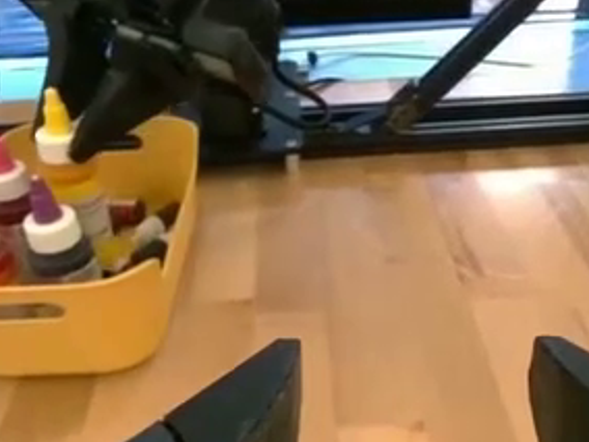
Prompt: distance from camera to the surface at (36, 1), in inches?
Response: 16.8 inches

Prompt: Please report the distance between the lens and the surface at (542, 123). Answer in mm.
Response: 616 millimetres

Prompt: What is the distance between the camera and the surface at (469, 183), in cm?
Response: 56.3 centimetres

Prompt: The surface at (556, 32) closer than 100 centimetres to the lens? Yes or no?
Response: no

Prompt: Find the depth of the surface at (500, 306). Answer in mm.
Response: 432 millimetres

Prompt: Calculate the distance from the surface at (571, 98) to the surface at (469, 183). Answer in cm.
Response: 16.2 centimetres

